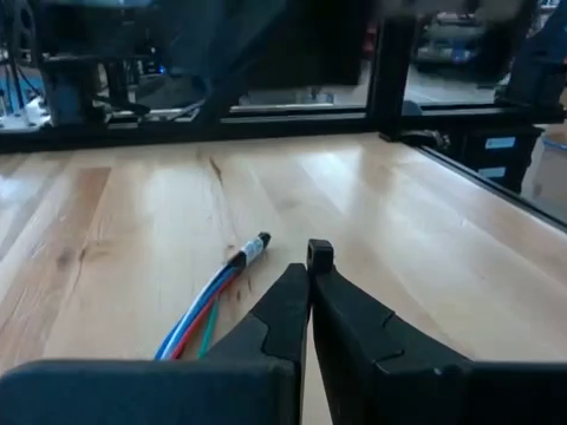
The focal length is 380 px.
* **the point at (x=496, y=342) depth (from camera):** 174 mm
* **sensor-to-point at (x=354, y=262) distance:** 229 mm
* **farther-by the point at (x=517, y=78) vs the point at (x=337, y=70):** 424 mm
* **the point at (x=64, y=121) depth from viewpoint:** 399 mm
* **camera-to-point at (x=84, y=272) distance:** 211 mm
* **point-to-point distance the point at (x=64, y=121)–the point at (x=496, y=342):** 429 mm
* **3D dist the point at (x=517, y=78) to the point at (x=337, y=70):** 547 mm
